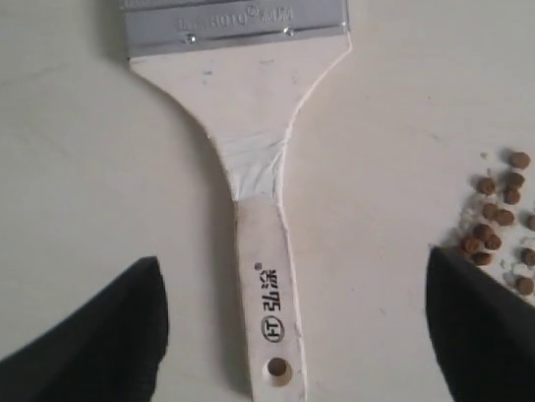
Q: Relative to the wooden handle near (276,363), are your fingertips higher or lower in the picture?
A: higher
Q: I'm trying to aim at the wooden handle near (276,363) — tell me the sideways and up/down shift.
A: left: 0.3 inches and down: 3.5 inches
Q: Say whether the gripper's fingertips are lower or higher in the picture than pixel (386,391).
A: higher
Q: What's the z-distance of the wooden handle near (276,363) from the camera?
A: 8.6 inches
